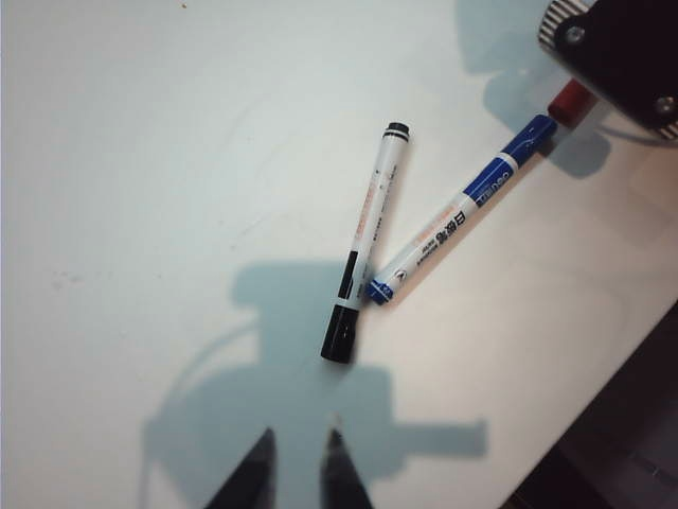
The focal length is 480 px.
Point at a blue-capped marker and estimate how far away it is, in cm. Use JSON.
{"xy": [540, 129], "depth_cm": 27.7}
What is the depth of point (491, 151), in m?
0.292
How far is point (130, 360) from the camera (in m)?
0.299
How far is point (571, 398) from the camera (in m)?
0.269
